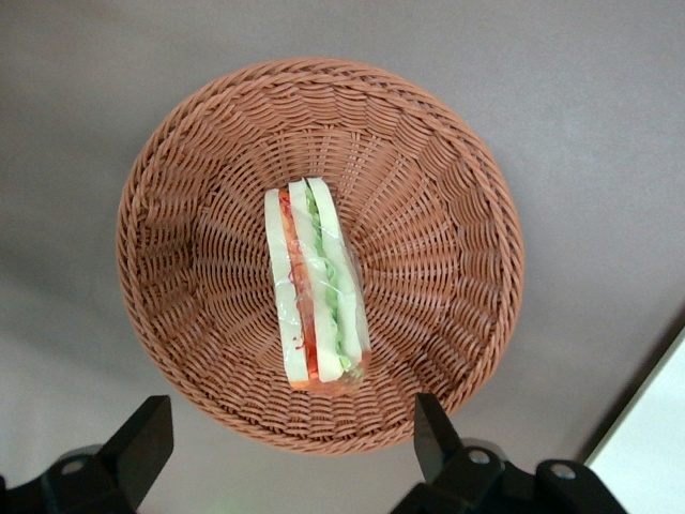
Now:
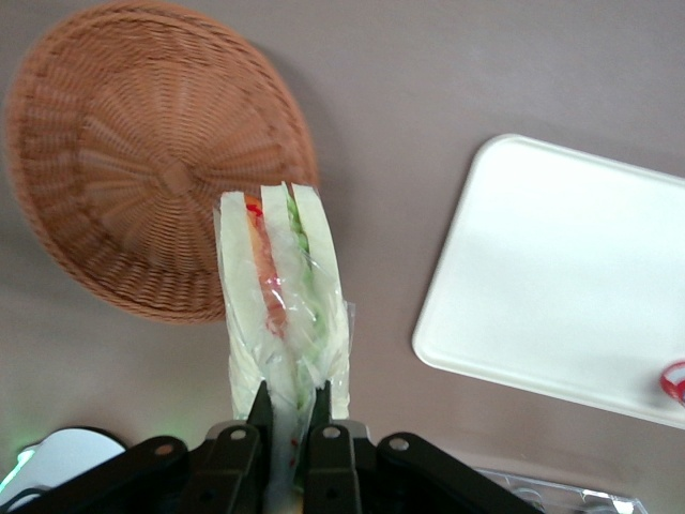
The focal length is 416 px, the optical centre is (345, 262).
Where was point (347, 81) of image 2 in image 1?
[560, 183]
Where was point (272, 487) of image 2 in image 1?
on the gripper
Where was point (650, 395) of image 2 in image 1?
out of view
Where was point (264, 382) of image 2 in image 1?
moved
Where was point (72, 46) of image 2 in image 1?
[233, 102]
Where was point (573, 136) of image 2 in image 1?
out of view
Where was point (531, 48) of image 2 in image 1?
out of view
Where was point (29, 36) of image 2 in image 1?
[165, 77]
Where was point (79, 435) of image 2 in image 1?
out of view
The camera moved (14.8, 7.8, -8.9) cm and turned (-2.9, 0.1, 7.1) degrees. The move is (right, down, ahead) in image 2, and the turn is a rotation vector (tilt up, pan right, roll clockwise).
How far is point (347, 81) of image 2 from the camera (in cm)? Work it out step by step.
Match in image 1: (560, 183)
Lens distortion: small
With the camera's turn undone = (560, 183) rotated by (2.9, -0.1, -7.1) degrees = (549, 135)
Parallax in x = 549 - 347 = 202 px
Pixels from centre = 549 - 345 = 204 px
Depth = (focal length · move right - pixels from centre · move ahead) / parallax = (416 · 14.8 - 204 · (-8.9)) / 202 = (6156.8 - (-1815.6)) / 202 = 7972.4 / 202 = 39.5 cm
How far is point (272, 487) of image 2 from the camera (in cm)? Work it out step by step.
Match in image 1: it moves with the camera, so can't triangulate
Estimated depth ≈ 12.4 cm
